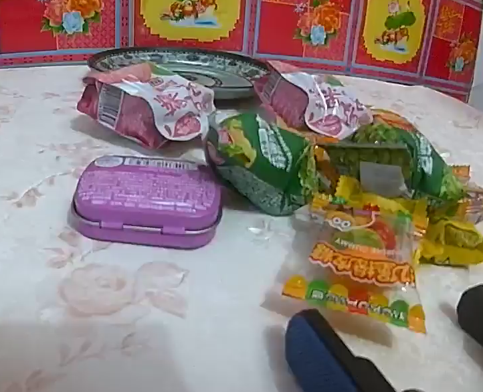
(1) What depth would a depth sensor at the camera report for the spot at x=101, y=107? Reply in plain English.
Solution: The spot at x=101, y=107 lies at roughly 8.5 in from the camera.
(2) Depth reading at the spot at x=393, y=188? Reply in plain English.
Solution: As far as I can tell, the spot at x=393, y=188 is 6.6 in from the camera.
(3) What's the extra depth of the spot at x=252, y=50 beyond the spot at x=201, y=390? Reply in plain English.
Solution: Measured from the camera, the spot at x=252, y=50 sits behind the spot at x=201, y=390 by 14.4 in.
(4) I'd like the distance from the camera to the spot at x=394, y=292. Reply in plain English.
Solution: Seen from the camera, the spot at x=394, y=292 lies at a depth of 4.9 in.
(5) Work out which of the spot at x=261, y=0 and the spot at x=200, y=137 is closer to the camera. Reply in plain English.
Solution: Depth-wise, of the spot at x=261, y=0 and the spot at x=200, y=137, the nearer is the spot at x=200, y=137.
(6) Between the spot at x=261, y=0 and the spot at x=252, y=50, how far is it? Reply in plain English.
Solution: Going straight from the spot at x=252, y=50 to the spot at x=261, y=0 covers 2.4 in.
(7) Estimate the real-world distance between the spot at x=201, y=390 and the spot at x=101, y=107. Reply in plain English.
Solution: The estimated distance from the spot at x=101, y=107 to the spot at x=201, y=390 is 6.6 in.
